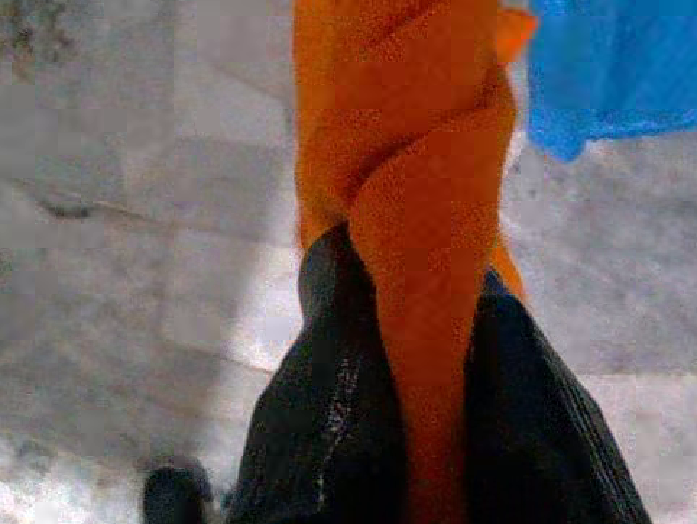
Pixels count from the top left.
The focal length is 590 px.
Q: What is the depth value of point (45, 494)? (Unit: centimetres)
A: 72
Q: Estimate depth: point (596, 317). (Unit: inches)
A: 26
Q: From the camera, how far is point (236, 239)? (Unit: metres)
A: 0.76
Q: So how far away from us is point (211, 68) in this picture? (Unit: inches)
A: 33
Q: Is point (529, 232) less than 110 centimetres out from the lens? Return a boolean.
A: true
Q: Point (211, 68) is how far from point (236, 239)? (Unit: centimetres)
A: 26
